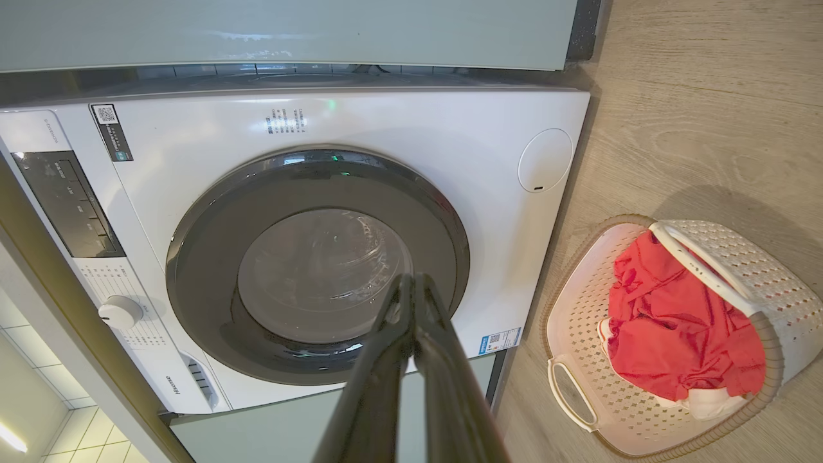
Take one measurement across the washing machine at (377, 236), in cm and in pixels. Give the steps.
True size ≈ 80.2 cm
Endpoints: (63, 253), (552, 227)
Apparent size = √((552 - 63)² + (253 - 227)²) = 490 px
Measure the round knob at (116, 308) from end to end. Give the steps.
True size ≈ 5.3 cm
Endpoints: (106, 299), (134, 325)
Apparent size = √((134 - 106)² + (325 - 299)²) = 38 px
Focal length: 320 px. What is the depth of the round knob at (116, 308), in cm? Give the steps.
Depth = focal length × true size / apparent size = 320 × 5.3 / 38 = 44.6 cm
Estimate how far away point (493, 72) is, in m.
0.530
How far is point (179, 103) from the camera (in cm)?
37.7
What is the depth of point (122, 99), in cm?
36.3
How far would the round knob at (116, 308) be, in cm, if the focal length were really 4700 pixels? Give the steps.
Depth = focal length × true size / apparent size = 4700 × 5.3 / 38 = 655.5 cm
